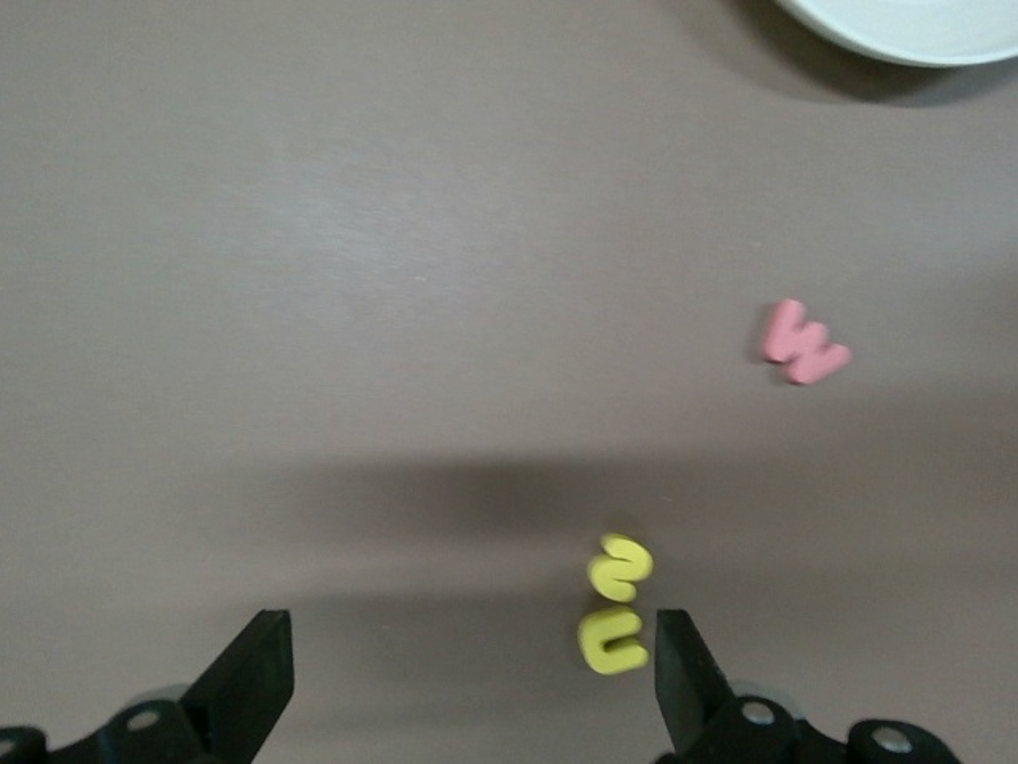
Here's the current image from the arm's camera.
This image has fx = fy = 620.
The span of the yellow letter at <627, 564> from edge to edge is 2.0 cm.
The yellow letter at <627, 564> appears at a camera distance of 24.4 cm.
